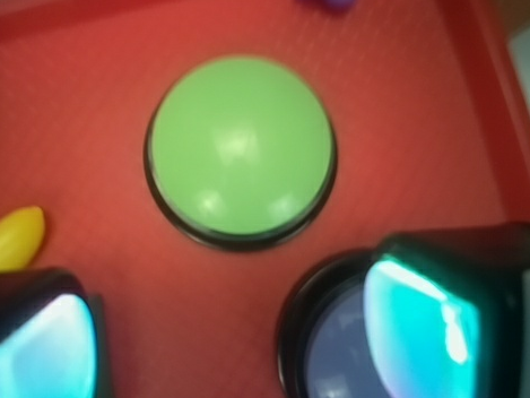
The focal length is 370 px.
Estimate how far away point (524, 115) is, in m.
0.168
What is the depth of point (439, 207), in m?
0.174
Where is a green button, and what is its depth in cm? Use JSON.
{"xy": [241, 148], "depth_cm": 14.2}
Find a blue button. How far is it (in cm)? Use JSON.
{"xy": [341, 366], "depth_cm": 13.4}
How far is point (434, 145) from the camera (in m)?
0.179
